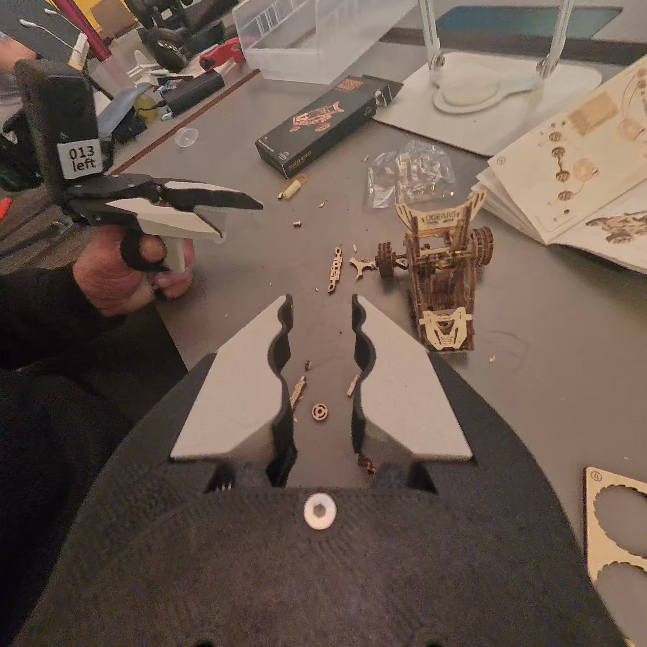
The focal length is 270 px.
how far is the spot at (306,62) from the spot at (248,40) in real life
In cm, please. No need to be exact.
Answer: 16
What margin of depth does the spot at (435,38) have over the spot at (1,515) in cm? No need to be exact.
Answer: 18
Now determine: the spot at (10,203) or the spot at (356,332), which is farther from the camera?
Answer: spot at (10,203)
